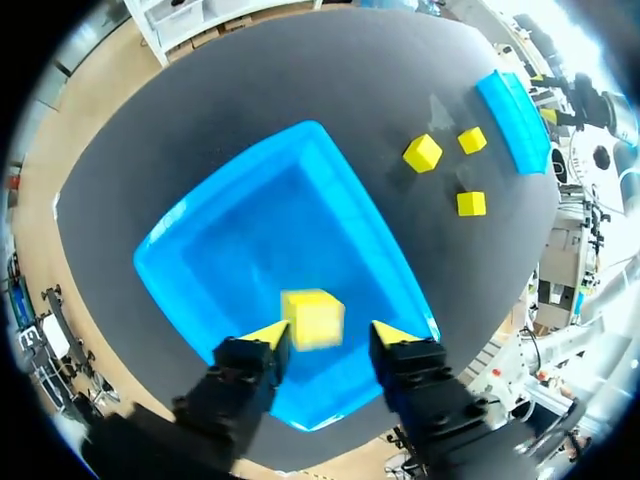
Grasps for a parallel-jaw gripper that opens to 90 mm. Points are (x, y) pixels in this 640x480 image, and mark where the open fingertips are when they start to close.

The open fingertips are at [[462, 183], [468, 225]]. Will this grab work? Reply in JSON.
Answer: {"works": true}

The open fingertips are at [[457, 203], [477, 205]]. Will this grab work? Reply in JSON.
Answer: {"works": true}

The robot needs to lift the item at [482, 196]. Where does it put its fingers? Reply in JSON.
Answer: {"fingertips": [[452, 183], [479, 223]]}

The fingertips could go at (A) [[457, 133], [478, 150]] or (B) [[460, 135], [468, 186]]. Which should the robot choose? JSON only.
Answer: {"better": "A", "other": "finger_hits_object"}

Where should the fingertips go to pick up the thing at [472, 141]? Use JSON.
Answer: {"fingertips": [[465, 120], [474, 165]]}

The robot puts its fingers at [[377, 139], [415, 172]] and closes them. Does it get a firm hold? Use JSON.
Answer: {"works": false, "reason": "finger_hits_object"}

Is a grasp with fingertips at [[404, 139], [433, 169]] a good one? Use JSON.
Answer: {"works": true}

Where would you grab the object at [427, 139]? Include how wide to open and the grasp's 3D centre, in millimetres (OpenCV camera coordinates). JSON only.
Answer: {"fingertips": [[401, 139], [434, 171]], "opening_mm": 58, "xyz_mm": [106, -106, 219]}

